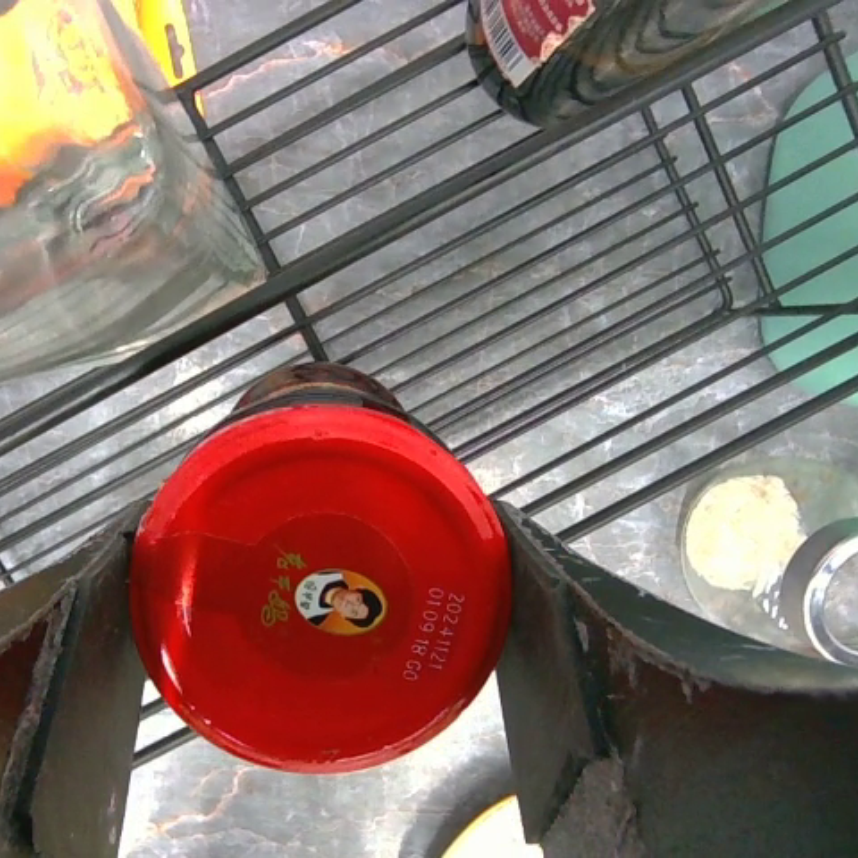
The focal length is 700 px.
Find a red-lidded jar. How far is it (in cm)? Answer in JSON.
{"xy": [322, 585], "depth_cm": 11.5}
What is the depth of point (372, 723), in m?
0.120
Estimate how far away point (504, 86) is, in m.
0.215
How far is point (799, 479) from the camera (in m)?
0.413
